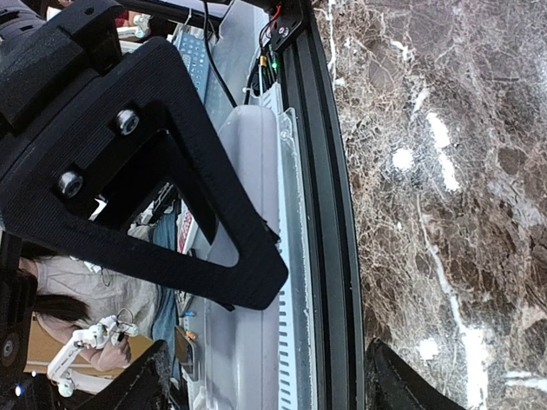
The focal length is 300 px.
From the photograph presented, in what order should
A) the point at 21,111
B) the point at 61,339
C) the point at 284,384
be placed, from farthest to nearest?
the point at 61,339
the point at 284,384
the point at 21,111

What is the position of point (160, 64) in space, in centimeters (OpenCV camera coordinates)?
(-2.9, -3.6, 6.7)

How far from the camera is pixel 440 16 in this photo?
0.163m

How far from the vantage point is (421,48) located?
181 mm

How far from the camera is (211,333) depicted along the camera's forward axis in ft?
0.302

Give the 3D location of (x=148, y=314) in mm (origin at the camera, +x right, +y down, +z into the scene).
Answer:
(-437, 387, 935)

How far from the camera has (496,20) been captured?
127mm

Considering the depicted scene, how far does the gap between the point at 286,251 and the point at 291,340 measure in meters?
0.091

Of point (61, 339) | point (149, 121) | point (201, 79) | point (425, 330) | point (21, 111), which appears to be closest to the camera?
point (21, 111)

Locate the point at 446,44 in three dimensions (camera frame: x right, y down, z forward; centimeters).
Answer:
(12.1, -11.1, 16.2)

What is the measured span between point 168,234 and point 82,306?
41.7 centimetres

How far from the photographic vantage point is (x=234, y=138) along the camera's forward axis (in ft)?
0.326

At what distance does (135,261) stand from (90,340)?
106.2 cm

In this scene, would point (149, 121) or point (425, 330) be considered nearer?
point (149, 121)

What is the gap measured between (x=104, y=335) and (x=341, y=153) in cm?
102.0

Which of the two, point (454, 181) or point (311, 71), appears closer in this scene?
point (454, 181)

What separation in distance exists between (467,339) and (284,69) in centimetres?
33.6

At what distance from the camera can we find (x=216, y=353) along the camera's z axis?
0.290 feet

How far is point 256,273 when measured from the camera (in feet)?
0.271

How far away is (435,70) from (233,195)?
0.178 m

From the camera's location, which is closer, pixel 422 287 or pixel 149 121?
pixel 149 121

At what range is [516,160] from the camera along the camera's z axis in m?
0.125

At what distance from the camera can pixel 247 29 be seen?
1.488ft
